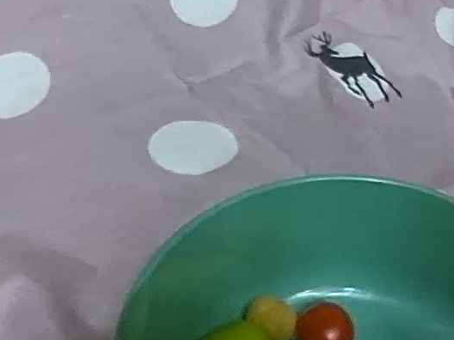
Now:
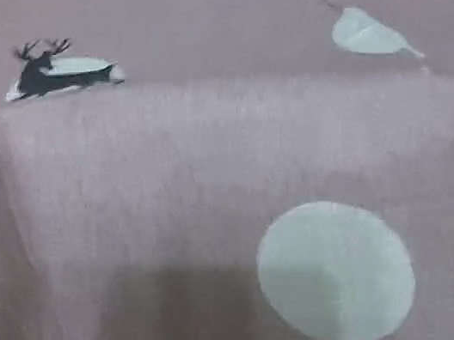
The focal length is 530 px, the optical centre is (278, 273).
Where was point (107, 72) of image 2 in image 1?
out of view
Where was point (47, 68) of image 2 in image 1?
out of view
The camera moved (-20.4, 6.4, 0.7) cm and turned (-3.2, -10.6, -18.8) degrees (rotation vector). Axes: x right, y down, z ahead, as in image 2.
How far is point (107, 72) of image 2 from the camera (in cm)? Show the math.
Match in image 1: out of view, so can't triangulate
Depth by eye ~ 27.9 cm
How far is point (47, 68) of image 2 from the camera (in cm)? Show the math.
Match in image 1: out of view, so can't triangulate
Depth by eye ~ 27.8 cm
